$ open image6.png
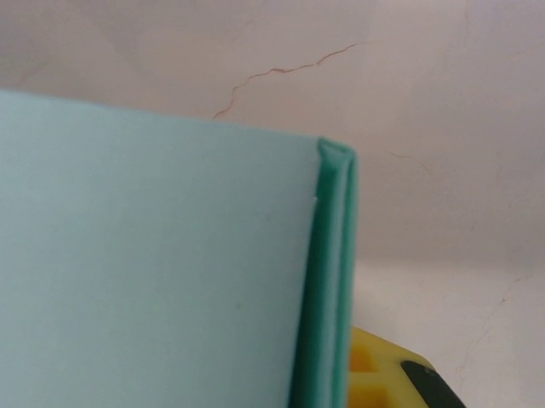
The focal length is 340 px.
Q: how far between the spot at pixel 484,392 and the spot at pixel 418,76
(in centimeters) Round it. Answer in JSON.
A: {"result_cm": 16}
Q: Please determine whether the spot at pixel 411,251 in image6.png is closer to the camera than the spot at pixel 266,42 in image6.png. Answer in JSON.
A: {"result": true}
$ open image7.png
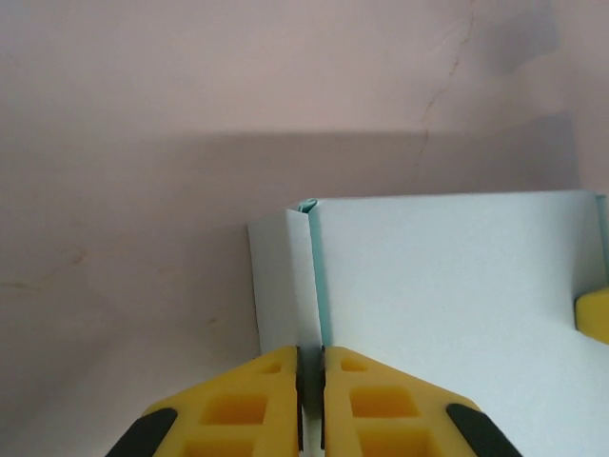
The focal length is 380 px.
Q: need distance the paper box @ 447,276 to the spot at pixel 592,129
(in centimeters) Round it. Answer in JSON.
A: {"result_cm": 34}
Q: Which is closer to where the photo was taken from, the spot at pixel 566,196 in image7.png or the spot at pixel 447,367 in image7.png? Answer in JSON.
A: {"result": "spot at pixel 447,367 in image7.png"}
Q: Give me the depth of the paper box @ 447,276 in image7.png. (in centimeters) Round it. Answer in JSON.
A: {"result_cm": 12}
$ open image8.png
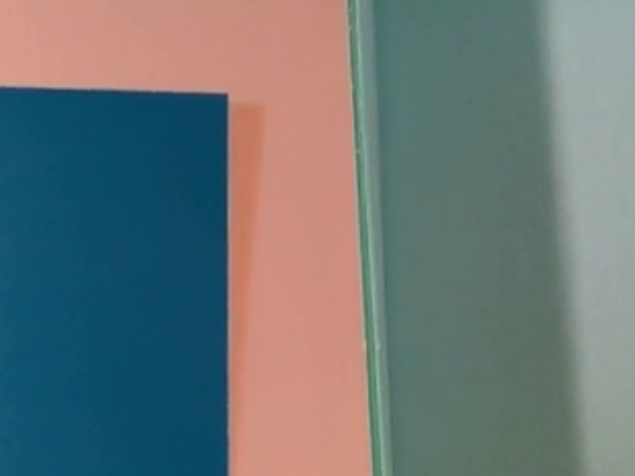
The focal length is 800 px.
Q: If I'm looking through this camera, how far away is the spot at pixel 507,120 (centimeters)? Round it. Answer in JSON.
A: {"result_cm": 13}
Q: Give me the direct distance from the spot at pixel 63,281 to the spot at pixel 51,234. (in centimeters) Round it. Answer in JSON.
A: {"result_cm": 2}
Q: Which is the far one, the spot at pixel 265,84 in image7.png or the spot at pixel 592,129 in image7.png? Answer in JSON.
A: {"result": "spot at pixel 592,129 in image7.png"}
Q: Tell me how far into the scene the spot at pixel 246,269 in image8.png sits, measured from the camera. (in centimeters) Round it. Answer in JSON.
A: {"result_cm": 37}
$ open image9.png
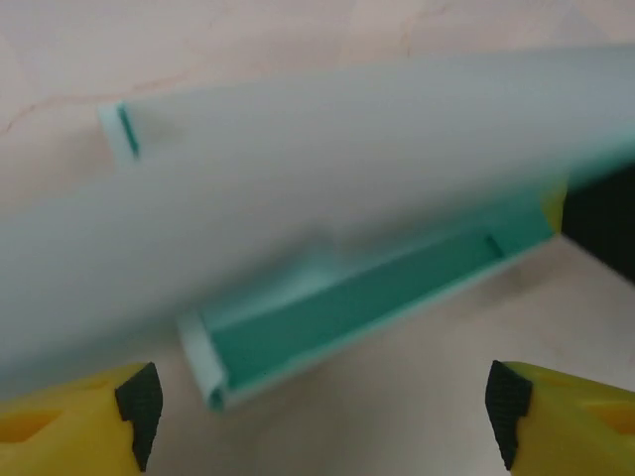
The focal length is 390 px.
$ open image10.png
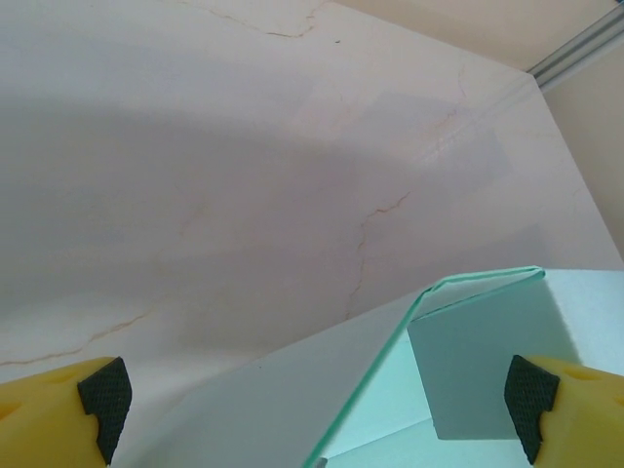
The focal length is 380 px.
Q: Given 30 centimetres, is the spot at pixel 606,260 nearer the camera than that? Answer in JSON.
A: {"result": false}
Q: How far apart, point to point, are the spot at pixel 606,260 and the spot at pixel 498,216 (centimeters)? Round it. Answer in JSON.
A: {"result_cm": 24}
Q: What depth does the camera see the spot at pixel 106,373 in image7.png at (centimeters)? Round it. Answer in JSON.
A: {"result_cm": 10}
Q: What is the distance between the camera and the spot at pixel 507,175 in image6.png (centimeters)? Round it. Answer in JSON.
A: {"result_cm": 17}
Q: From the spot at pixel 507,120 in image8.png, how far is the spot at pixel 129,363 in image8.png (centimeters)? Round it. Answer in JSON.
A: {"result_cm": 27}
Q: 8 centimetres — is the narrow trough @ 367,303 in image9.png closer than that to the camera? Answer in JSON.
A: {"result": false}
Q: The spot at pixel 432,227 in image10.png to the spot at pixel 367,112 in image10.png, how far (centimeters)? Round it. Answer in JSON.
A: {"result_cm": 12}
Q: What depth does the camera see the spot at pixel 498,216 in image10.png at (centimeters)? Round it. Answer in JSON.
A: {"result_cm": 40}
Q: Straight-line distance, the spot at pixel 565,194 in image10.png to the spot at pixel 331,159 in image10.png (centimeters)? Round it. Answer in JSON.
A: {"result_cm": 40}
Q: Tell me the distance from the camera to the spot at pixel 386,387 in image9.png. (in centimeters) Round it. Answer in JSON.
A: {"result_cm": 14}
